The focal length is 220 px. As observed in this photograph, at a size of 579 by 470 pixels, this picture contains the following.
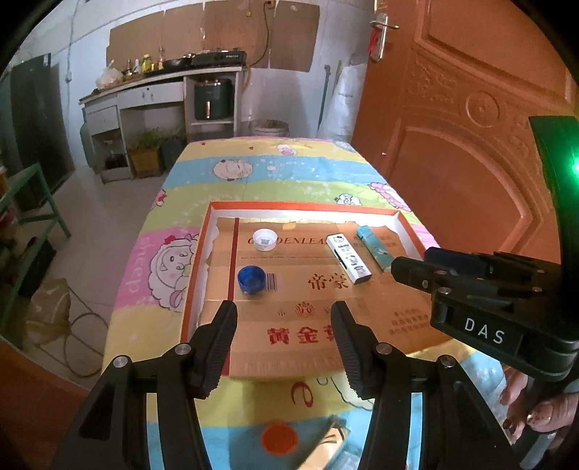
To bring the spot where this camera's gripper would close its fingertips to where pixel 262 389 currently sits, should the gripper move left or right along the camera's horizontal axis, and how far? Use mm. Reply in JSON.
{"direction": "left", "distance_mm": 21}

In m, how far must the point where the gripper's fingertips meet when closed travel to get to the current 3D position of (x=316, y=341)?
0.091

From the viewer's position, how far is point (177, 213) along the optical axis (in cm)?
32.9

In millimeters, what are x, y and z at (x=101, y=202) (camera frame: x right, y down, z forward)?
(-1325, -325, 1175)

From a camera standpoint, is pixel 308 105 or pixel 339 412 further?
pixel 308 105

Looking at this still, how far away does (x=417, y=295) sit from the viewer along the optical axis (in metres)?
0.254

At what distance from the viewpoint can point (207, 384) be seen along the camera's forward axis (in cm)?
6.7

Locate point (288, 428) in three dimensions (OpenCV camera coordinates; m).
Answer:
(0.002, 0.149, 0.139)

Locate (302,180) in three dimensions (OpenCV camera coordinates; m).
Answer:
(0.032, -0.133, 0.429)

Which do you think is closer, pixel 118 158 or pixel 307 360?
pixel 307 360

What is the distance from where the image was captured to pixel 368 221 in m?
0.342

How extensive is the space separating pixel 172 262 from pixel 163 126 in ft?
5.463

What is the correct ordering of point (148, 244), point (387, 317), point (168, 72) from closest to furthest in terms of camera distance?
point (387, 317), point (148, 244), point (168, 72)

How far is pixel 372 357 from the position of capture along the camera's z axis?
0.074 meters

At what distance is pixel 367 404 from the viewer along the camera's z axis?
0.161 metres

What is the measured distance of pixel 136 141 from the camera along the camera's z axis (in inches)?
50.28

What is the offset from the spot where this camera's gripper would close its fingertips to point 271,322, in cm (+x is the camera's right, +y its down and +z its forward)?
(-1.4, 4.0, 8.2)

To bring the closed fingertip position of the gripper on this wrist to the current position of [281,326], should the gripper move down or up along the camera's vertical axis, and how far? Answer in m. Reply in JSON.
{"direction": "down", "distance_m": 0.043}

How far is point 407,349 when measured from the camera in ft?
0.629

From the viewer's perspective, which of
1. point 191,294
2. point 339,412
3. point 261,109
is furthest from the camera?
point 261,109

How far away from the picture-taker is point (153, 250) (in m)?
0.270

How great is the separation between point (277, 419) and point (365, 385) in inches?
5.39

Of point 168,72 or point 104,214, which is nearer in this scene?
point 168,72

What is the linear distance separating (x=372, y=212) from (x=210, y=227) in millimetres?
246

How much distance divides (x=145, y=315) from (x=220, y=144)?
49.7cm

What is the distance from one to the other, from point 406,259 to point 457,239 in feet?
1.647

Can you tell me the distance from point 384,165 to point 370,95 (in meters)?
0.253
